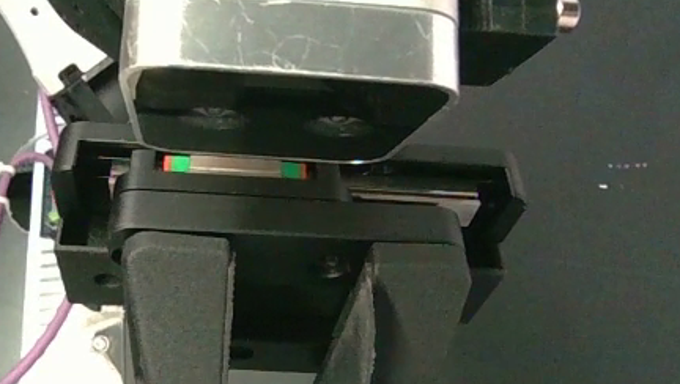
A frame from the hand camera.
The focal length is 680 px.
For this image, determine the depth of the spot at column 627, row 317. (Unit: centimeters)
roughly 50.6 centimeters
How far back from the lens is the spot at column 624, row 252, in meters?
roughly 0.529 meters
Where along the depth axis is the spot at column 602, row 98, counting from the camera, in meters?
roughly 0.594 meters
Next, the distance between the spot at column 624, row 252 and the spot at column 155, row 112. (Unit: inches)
roughly 19.4 inches
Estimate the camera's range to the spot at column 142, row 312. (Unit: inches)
roughly 4.8 inches
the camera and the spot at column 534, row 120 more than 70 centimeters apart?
no
